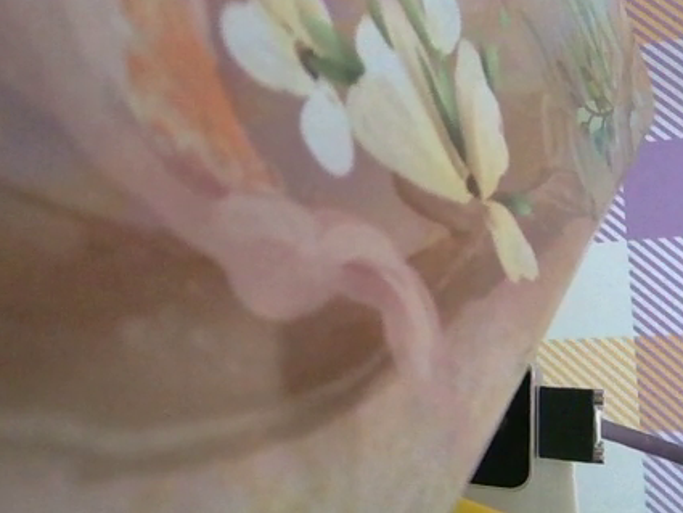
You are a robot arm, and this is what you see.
At what distance from the camera does the spot at (511, 230) appear, in mm? A rough figure will do.
88 millimetres.

Which is closest to the camera between the spot at (328, 404) and the spot at (625, 346)?
The spot at (328, 404).

From where the camera is, is the spot at (640, 217) the more distant one compared to the spot at (595, 454)?
Yes.

What distance separates the spot at (664, 322) from the camera, in mm? A rough figure will do.
582 millimetres.

How far is the spot at (376, 7) from me, looking through this camera, in mm? A rough figure will do.
74 millimetres.

Distance, the spot at (376, 7) to the spot at (625, 346), in mm? A rough figure will do.
589 millimetres.

Give an estimate of the distance between the spot at (664, 322) and the spot at (595, 454). (in mm) A rough figure will do.
444 millimetres.

